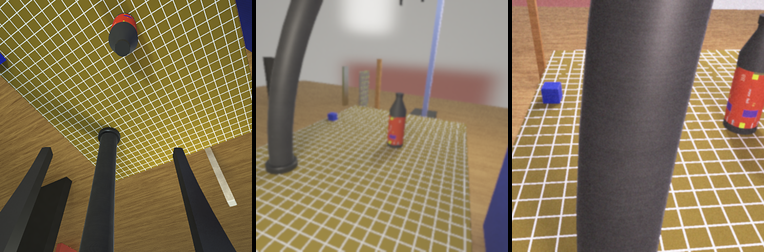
- I want to know how far point [27, 130] is from the camera.
- 1643 millimetres from the camera.
- What distance is point [74, 196] from the camera at?
- Point [74, 196] sits about 2242 millimetres away.
- Is point [51, 115] nearer the camera than the bottle at [123, 34], or is it the reverse?
- The bottle at [123, 34] is closer.
- Estimate the distance from the camera to point [151, 26].
- Around 547 millimetres.
- Measure the straight-line distance from the bottle at [123, 34] to point [27, 130].
- It comes to 1513 millimetres.
- Where along the depth axis is point [210, 189], counting from the camera?
- About 2127 millimetres from the camera.
- Determine the distance from point [74, 196] to point [90, 212].
- Somewhere around 1971 millimetres.
